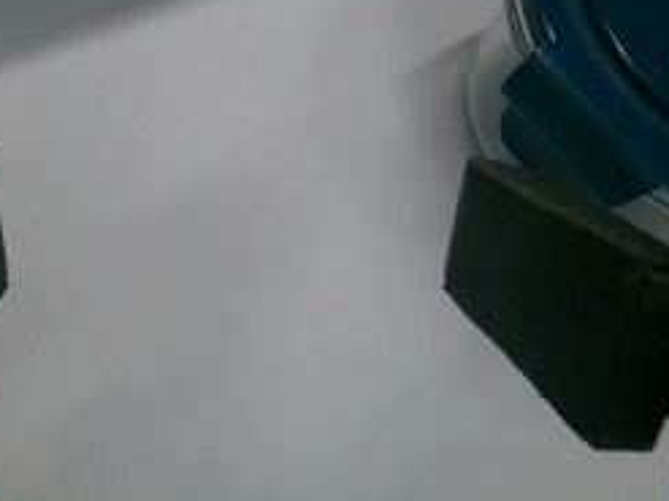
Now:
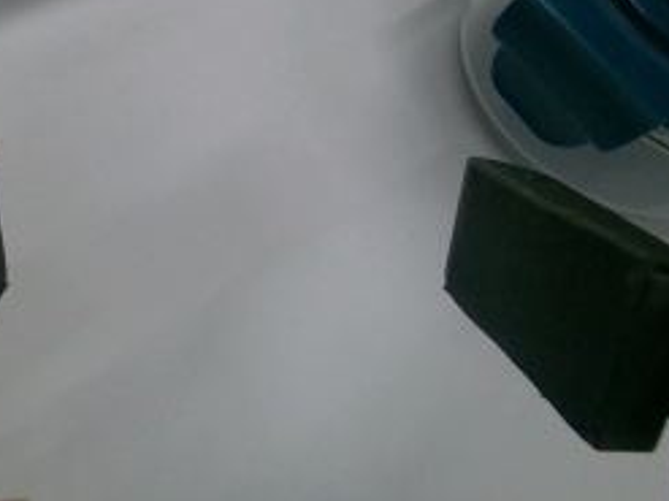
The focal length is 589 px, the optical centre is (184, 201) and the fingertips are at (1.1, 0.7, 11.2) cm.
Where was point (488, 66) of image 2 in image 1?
[497, 122]
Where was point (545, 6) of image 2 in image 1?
[552, 69]
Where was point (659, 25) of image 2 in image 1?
[658, 91]
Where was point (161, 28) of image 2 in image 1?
[180, 69]
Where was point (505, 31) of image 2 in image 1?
[513, 90]
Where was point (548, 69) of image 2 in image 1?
[554, 127]
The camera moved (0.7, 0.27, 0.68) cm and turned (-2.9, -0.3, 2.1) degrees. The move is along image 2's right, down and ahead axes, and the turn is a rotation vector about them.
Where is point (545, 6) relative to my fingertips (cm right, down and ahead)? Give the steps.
Same point in image 1: (552, 69)
Lens distortion: small
With the camera's turn undone = (552, 69) rotated by (2.9, 0.3, -2.1) degrees = (556, 23)
Parallax in y = 23 - 6 = 17 px
Pixels from centre = 23 - 201 = -178 px
Depth = (focal length * move down - pixels from centre * move ahead) / parallax = (589 * 0.27 - (-178) * 0.68) / 17 = (159.03 - (-121.04)) / 17 = 280.07 / 17 = 16.5 cm
Right of the camera ~ 10.3 cm
Down from the camera ~ -5.5 cm
From the fingertips = (right, down, depth) - fingertips = (10.3, -5.5, 16.5) - (1.1, 0.7, 11.2) = (9.2, -6.2, 5.3) cm
Between the fingers? no
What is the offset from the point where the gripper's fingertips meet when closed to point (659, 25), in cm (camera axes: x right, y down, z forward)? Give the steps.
Same point in image 1: (658, 91)
Lens distortion: small
With the camera's turn undone = (658, 91) rotated by (2.9, 0.3, -2.1) degrees = (664, 42)
Parallax in y = 42 - 25 = 17 px
Pixels from centre = 42 - 201 = -159 px
Depth = (focal length * move down - pixels from centre * move ahead) / parallax = (589 * 0.27 - (-159) * 0.68) / 17 = (159.03 - (-108.12)) / 17 = 267.15 / 17 = 15.7 cm
Right of the camera ~ 12.8 cm
Down from the camera ~ -4.8 cm
From the fingertips = (right, down, depth) - fingertips = (12.8, -4.8, 15.7) - (1.1, 0.7, 11.2) = (11.7, -5.5, 4.5) cm
Between the fingers? no
